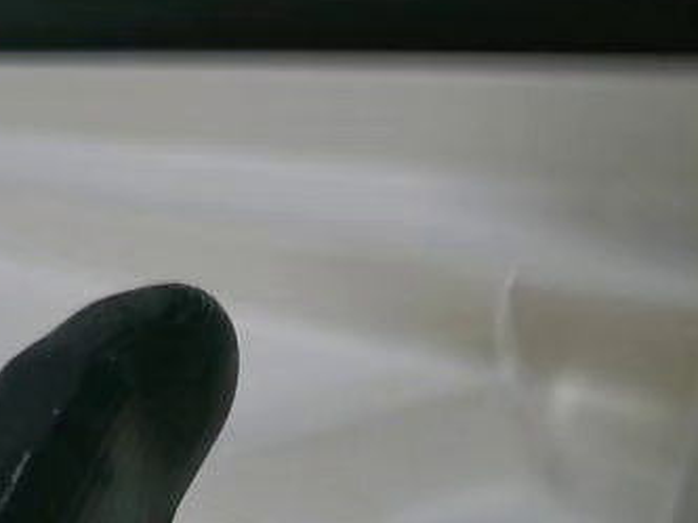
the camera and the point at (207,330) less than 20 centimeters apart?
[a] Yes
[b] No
a

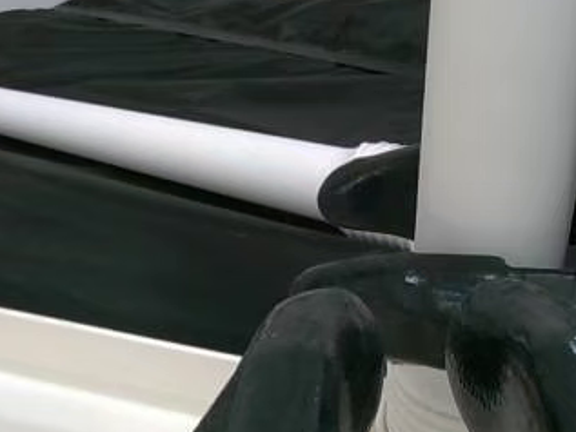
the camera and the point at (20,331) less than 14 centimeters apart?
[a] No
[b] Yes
a

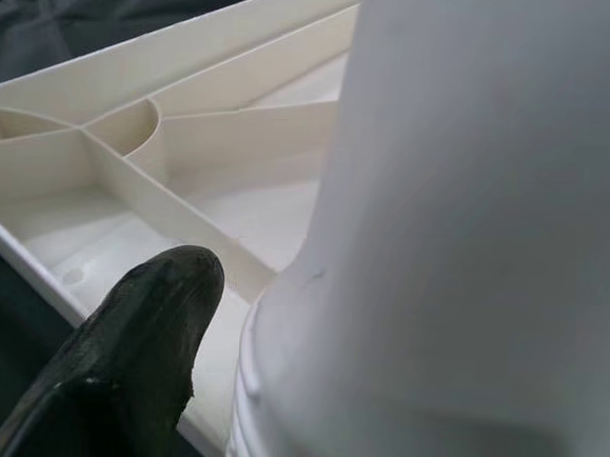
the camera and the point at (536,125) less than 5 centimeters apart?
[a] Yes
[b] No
b

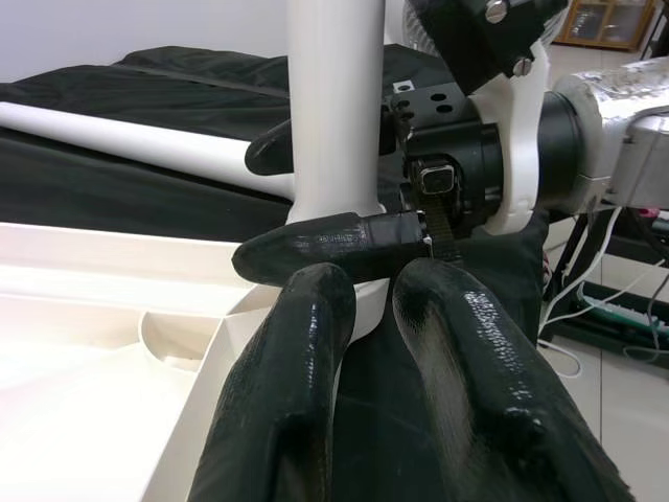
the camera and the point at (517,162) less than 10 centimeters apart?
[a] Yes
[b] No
b

